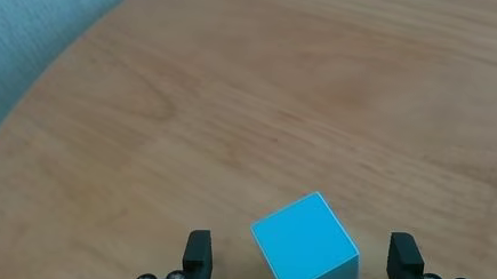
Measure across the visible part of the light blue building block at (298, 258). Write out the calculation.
Real size ~ 3.0 cm
Opposite edges: (273, 271), (346, 234)
Size in the image = sqrt((346 - 273)**2 + (271 - 234)**2) = 82 px
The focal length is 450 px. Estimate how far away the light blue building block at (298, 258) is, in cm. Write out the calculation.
Distance from the camera = focal length * real size / size in the image = 450 * 3.0 / 82 = 16.5 cm
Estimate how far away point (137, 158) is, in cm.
23.7
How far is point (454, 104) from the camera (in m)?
0.231
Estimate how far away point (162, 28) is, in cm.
30.6
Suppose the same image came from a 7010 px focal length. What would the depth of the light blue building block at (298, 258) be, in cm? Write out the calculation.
Distance from the camera = focal length * real size / size in the image = 7010 * 3.0 / 82 = 256.5 cm
